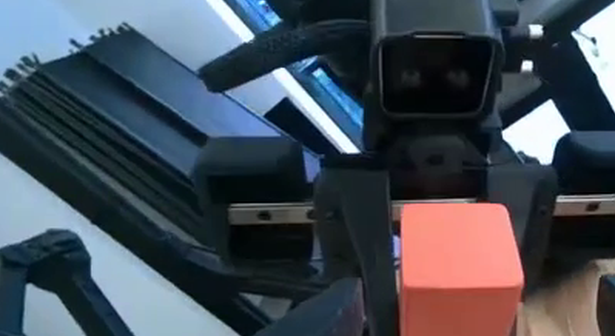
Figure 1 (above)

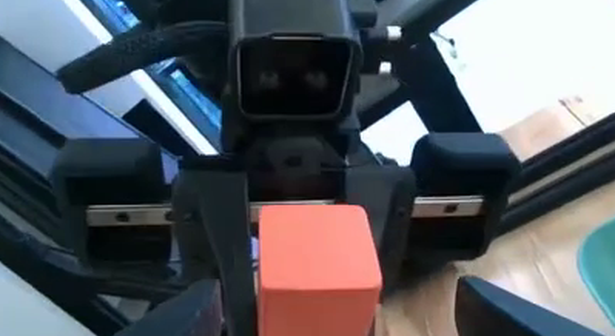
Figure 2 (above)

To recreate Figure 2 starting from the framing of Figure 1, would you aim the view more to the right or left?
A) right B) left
A)
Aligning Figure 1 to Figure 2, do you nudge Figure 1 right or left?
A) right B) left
B)
